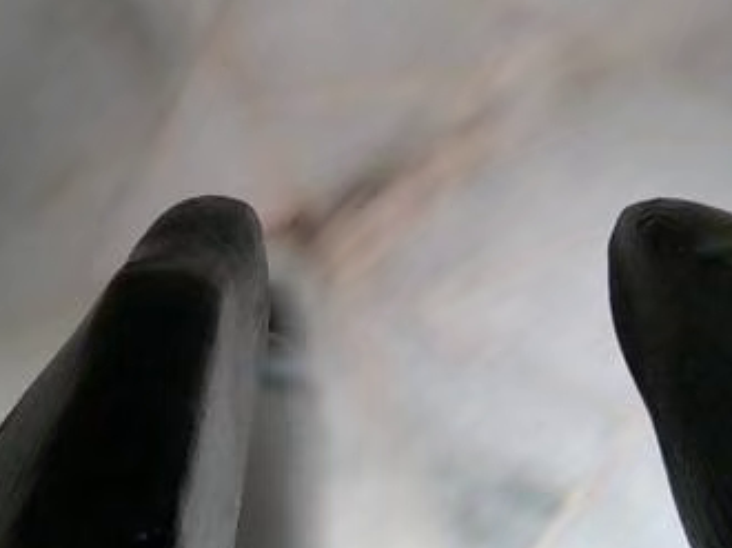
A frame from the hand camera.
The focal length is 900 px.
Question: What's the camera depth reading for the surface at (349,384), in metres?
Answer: about 0.641 m

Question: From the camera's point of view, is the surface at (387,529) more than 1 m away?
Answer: no

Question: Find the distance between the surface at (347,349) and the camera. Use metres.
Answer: about 0.641 m

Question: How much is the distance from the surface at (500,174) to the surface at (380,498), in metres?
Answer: about 0.242 m

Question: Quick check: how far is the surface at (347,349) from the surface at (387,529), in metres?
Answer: about 0.125 m

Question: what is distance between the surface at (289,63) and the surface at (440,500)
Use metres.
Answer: about 0.325 m

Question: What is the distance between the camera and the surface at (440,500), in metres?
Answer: about 0.648 m

